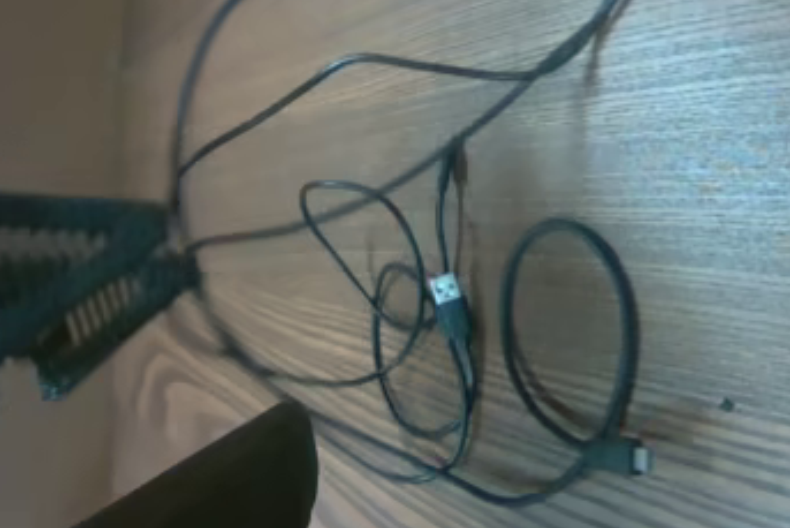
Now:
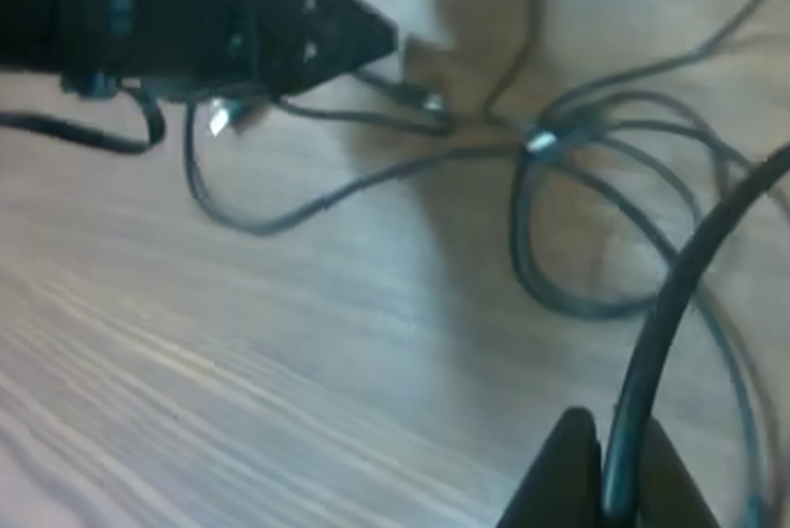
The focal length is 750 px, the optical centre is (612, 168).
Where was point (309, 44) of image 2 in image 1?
moved
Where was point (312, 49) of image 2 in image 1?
moved
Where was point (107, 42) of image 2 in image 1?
moved
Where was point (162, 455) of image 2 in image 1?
[349, 435]
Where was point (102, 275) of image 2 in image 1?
[285, 288]
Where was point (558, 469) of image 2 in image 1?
on the gripper
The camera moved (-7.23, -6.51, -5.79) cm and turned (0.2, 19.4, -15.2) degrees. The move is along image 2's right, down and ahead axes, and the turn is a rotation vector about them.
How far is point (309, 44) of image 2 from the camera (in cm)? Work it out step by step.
In image 1: it moved, so can't triangulate
Estimated depth ~ 31.6 cm
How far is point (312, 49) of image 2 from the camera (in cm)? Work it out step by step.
In image 1: it moved, so can't triangulate
Estimated depth ~ 31.8 cm
